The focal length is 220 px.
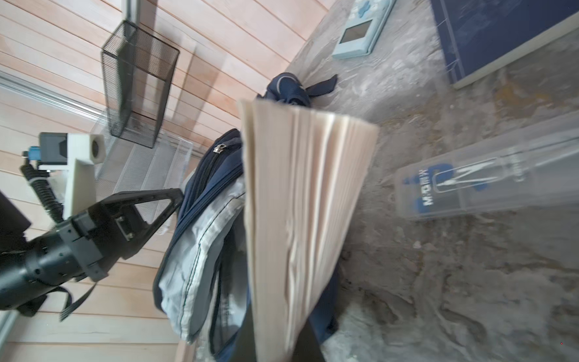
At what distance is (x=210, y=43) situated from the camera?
0.561 meters

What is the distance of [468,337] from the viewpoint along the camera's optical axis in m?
0.149

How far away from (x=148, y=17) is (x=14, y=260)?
1.822 feet

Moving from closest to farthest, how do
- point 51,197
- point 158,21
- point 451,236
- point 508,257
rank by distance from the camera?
point 508,257 < point 451,236 < point 51,197 < point 158,21

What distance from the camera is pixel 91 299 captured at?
0.629 meters

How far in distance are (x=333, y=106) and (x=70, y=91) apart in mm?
921

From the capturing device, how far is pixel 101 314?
0.633 metres

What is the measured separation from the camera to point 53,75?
0.644 metres

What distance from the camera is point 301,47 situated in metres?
0.560

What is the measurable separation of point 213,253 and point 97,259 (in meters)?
0.114

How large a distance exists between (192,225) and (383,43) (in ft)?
1.022

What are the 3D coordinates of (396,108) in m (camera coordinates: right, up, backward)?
(0.113, 0.072, -0.240)

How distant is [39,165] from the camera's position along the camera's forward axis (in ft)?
0.687

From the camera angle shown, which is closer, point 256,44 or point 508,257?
point 508,257

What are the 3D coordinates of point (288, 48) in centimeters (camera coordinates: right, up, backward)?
(-0.5, 32.6, -56.3)

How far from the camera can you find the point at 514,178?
0.145 meters

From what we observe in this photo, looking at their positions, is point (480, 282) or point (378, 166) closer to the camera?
point (480, 282)
